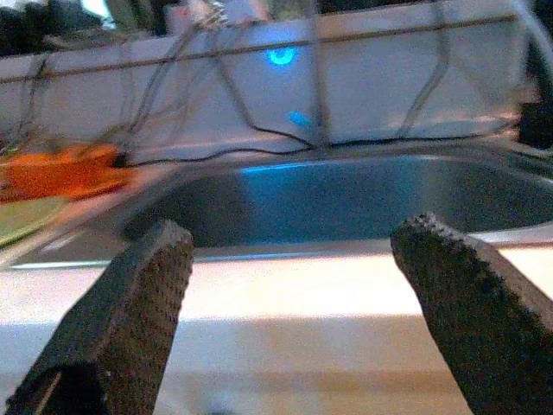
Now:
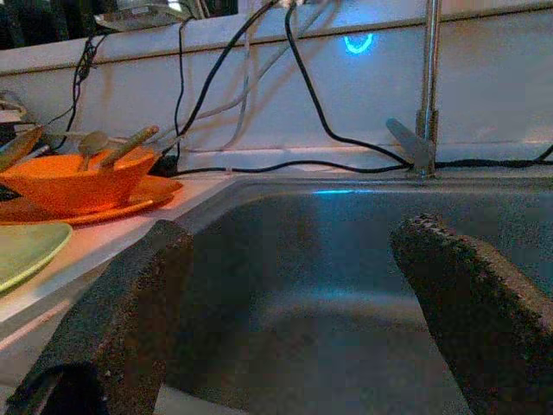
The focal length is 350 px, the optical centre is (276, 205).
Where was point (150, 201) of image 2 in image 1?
[115, 185]
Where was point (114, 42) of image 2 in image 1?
[62, 58]
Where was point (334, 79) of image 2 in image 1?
[252, 84]
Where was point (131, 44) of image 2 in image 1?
[79, 59]
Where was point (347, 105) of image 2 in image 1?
[264, 104]
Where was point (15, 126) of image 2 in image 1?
out of view
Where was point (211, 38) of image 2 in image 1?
[148, 54]
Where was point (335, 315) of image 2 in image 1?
hidden
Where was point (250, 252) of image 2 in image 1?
[197, 220]
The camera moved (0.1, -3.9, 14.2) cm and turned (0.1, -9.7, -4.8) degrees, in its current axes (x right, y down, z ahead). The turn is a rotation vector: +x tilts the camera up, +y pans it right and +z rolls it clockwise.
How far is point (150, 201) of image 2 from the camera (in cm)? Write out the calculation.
In image 1: (115, 185)
Lens distortion: small
With the camera's turn undone = (115, 185) rotated by (-0.1, 9.7, 4.8) degrees = (184, 177)
Parallax in x = 184 - 150 = 34 px
Pixels from centre = 184 - 276 = -92 px
Depth = (focal length * move right - pixels from centre * move ahead) / parallax = (350 * 0.1 - (-92) * 14.2) / 34 = (35 - (-1306.4)) / 34 = 1341.4 / 34 = 39.5 cm
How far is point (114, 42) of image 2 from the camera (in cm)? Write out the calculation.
In image 1: (62, 58)
Lens distortion: small
With the camera's turn undone = (62, 58) rotated by (-0.1, 9.7, 4.8) degrees = (148, 57)
Parallax in x = 148 - 114 = 34 px
Pixels from centre = 148 - 276 = -128 px
Depth = (focal length * move right - pixels from centre * move ahead) / parallax = (350 * 0.1 - (-128) * 14.2) / 34 = (35 - (-1817.6)) / 34 = 1852.6 / 34 = 54.5 cm
